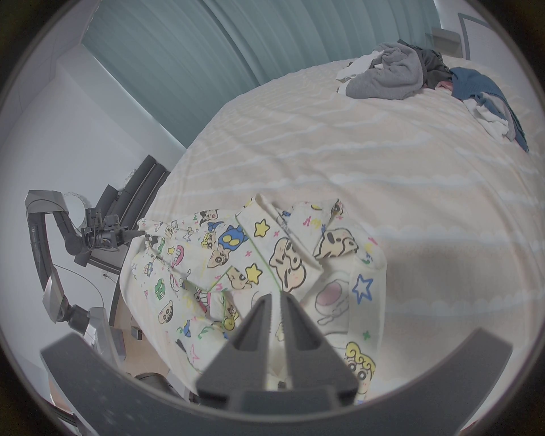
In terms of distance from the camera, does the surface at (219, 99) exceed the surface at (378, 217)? yes
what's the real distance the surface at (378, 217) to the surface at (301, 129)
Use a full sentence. Taking depth into account, the surface at (378, 217) and the surface at (301, 129) are 255 mm apart.
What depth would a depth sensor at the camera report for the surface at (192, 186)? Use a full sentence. Measured from the camera, the surface at (192, 186) is 415 mm away.
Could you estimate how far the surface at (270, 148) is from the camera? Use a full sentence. The camera's distance to the surface at (270, 148) comes out to 313 mm.
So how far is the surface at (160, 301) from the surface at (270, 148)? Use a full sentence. Going straight from the surface at (160, 301) to the surface at (270, 148) covers 402 mm.
